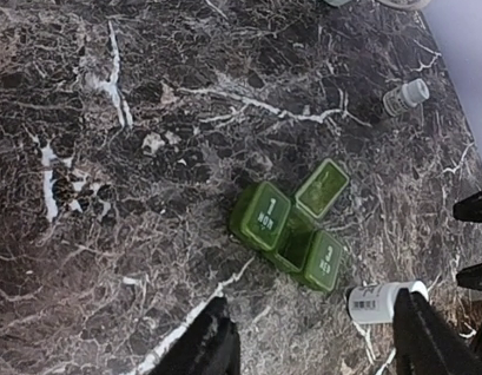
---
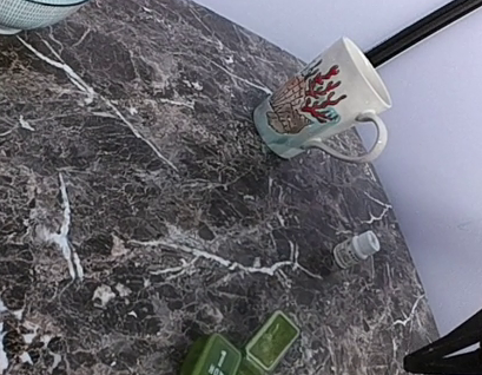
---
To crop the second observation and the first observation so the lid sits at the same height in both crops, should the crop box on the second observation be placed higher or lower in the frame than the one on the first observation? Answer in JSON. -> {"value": "lower"}
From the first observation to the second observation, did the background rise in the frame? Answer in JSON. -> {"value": "no"}
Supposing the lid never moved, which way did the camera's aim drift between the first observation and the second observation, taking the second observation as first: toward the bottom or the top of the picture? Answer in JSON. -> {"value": "the bottom"}
